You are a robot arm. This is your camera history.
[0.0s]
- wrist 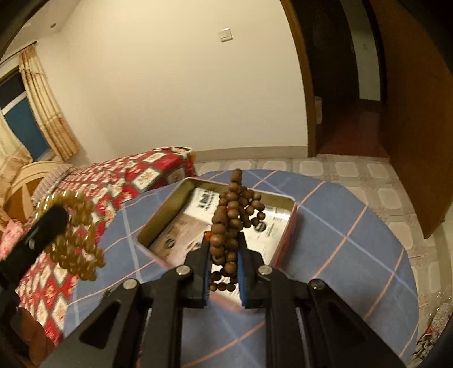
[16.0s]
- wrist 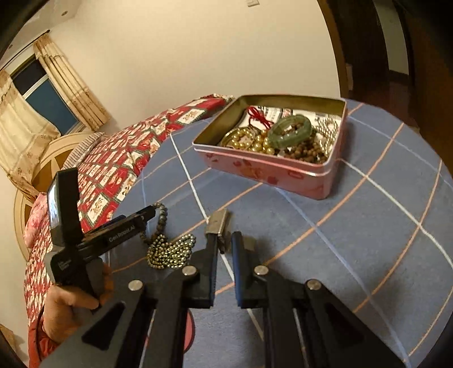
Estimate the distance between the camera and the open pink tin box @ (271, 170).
about 7.0 in

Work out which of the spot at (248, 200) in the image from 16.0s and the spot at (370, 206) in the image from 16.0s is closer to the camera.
the spot at (370, 206) in the image from 16.0s

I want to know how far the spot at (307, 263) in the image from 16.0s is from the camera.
about 5.1 in

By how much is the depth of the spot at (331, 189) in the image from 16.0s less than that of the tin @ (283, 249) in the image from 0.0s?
1.1 in

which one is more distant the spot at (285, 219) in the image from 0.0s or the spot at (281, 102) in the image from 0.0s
the spot at (281, 102) in the image from 0.0s

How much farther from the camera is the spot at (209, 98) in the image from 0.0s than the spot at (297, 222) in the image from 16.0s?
41.6 in

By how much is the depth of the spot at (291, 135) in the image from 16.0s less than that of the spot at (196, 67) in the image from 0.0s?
33.7 in

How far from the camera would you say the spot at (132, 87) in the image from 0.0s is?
about 50.8 in

